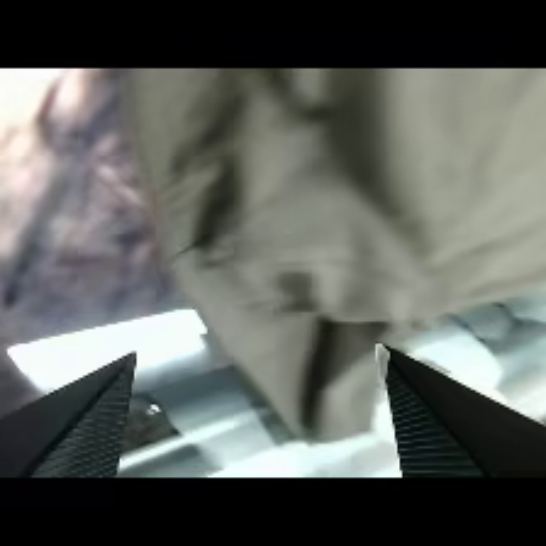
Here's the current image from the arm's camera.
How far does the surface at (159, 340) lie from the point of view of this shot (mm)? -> About 324 mm.
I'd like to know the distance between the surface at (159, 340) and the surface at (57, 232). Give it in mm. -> About 93 mm.
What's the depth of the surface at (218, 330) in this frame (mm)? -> About 324 mm.
